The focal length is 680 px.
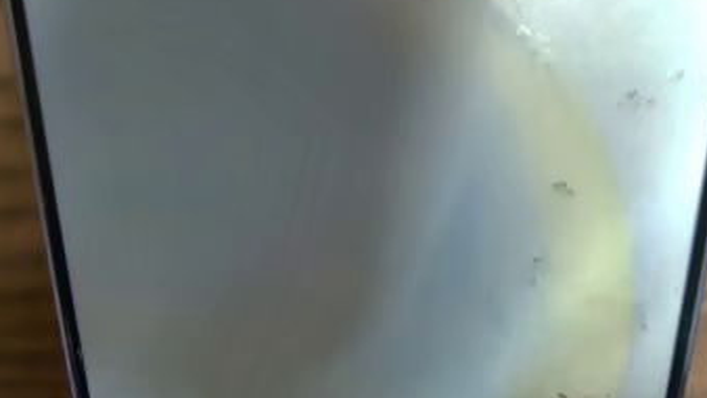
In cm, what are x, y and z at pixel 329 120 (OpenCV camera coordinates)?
(-0.3, -0.9, 8.0)

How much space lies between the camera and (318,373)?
8.8cm

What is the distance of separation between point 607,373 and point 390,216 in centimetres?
3.7

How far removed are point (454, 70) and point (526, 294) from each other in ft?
0.097

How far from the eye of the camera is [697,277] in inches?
3.48

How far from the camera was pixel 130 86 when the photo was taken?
0.078 m

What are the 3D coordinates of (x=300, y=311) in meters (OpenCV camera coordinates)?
(-0.007, 0.014, 0.086)

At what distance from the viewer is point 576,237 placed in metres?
0.085

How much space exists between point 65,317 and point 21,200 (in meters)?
0.016

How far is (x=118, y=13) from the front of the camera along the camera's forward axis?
7.6cm

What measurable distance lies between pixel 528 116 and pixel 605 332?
0.030 m

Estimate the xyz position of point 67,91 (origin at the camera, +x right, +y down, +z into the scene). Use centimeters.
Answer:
(-3.2, -1.2, 7.8)

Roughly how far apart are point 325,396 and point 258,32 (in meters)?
0.047

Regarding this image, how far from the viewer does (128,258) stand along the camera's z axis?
0.083m

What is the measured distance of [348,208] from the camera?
3.26 inches

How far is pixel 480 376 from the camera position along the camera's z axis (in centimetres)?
8.9

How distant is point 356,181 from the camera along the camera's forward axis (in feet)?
0.269
